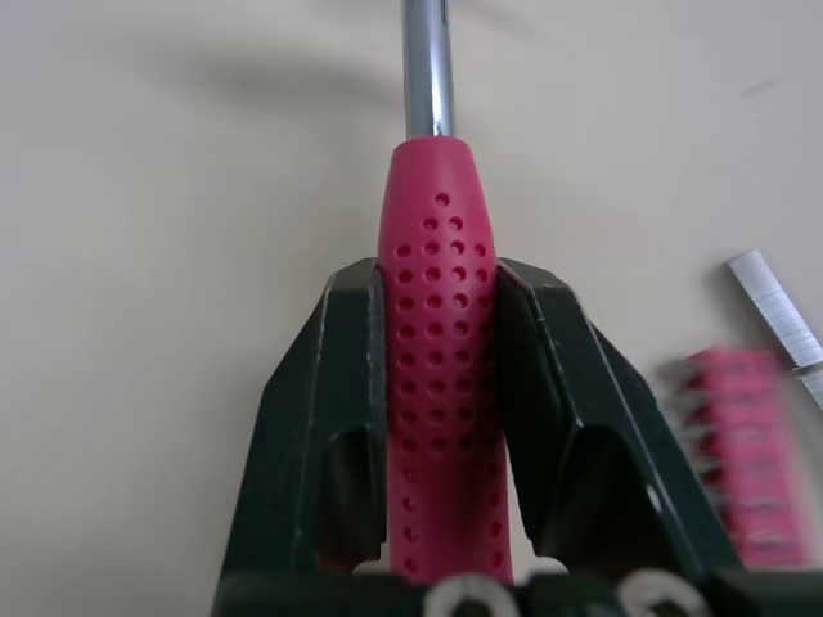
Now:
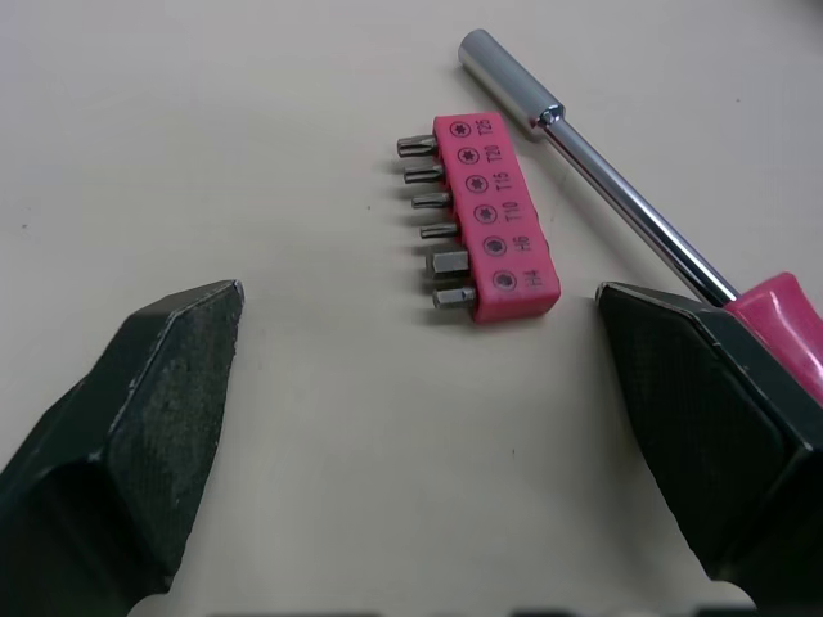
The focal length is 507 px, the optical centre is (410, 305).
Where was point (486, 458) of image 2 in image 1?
out of view
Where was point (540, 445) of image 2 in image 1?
out of view
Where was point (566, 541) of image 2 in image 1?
out of view
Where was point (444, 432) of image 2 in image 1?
out of view
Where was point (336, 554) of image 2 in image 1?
out of view
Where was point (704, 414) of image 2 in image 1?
on the gripper
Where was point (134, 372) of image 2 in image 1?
on the gripper
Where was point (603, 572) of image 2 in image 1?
out of view
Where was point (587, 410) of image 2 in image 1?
out of view
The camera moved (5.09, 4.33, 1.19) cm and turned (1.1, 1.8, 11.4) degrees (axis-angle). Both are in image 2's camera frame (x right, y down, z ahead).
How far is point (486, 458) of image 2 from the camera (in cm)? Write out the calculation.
In image 1: out of view, so can't triangulate
Depth by eye ≈ 9.3 cm
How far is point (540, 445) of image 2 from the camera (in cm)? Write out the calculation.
In image 1: out of view, so can't triangulate
Depth by eye ≈ 9.4 cm
